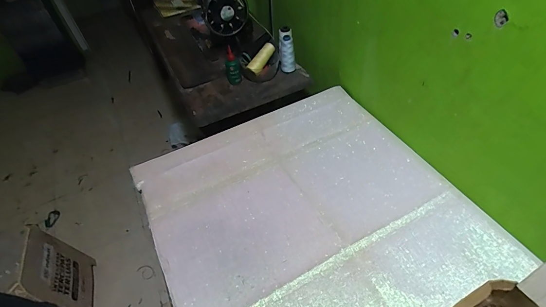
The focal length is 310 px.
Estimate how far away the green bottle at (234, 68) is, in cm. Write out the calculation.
Edge pixels: (229, 45), (235, 85)
Real size ≈ 12.2 cm
Size in the image = √((235 - 229)² + (85 - 45)²) = 40 px
Distance = focal length × real size / size in the image = 310 × 12.2 / 40 = 94.5 cm
